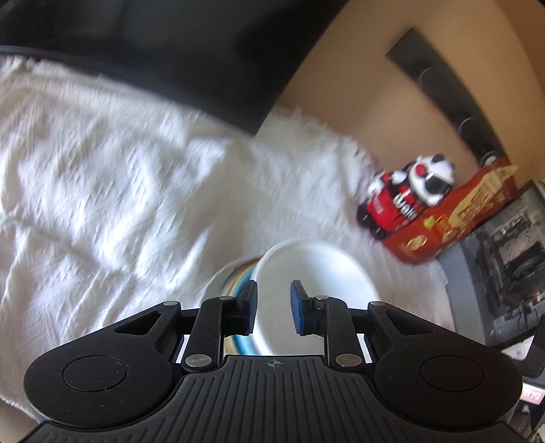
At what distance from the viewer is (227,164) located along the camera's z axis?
358mm

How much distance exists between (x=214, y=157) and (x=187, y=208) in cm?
9.1

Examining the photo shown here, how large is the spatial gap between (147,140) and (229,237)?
6.94 inches

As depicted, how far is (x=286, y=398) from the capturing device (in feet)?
0.155

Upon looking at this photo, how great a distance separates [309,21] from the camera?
24.3cm

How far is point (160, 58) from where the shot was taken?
27.1cm

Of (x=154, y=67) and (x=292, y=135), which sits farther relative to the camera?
(x=292, y=135)

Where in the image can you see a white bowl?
(313, 273)

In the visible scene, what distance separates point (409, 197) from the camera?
0.452 metres

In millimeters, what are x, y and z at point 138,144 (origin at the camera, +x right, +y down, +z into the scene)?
(-177, -105, 291)

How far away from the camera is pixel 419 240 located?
51.1 centimetres

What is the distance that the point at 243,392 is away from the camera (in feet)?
0.161

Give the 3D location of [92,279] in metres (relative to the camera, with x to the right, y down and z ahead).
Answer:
(-0.193, 0.058, 0.220)

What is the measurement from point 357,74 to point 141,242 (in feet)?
1.458

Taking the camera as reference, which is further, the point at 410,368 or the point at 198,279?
the point at 198,279

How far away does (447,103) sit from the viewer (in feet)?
1.252

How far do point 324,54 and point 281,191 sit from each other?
0.264 metres
